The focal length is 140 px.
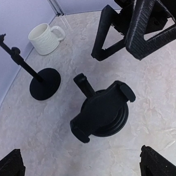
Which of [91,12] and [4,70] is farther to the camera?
[91,12]

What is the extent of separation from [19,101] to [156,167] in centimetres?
47.1

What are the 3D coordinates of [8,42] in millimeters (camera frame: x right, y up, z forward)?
(-319, 185, 498)

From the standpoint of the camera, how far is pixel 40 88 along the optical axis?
422 millimetres

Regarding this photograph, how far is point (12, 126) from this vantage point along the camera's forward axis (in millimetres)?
410

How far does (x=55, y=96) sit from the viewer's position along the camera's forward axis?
15.98 inches

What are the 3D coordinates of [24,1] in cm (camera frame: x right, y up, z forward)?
(-27.6, 38.7, 51.8)

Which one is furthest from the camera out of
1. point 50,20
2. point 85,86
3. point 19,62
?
point 50,20

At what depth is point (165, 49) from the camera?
1.155ft

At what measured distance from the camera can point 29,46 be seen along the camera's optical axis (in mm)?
597

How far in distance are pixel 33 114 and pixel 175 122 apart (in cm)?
37.6

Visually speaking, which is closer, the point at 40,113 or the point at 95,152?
the point at 95,152

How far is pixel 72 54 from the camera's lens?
0.47 metres

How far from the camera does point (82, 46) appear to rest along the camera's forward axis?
18.52 inches

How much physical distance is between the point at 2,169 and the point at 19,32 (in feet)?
1.97

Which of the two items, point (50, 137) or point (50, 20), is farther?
point (50, 20)

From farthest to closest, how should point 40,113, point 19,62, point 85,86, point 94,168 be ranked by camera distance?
point 40,113
point 19,62
point 94,168
point 85,86

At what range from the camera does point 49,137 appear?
13.63 inches

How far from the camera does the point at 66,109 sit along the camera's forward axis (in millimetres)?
371

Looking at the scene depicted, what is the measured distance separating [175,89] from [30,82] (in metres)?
0.45

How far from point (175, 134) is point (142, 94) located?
0.12m

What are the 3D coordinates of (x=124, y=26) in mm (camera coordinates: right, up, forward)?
(44, 74, 160)

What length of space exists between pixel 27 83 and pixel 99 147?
336 mm
